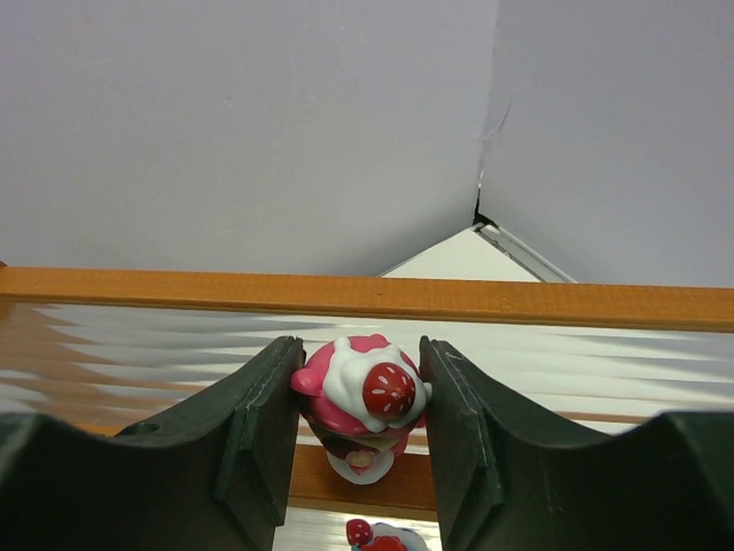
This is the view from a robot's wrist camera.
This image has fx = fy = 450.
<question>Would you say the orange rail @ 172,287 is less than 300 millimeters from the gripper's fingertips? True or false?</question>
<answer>True.</answer>
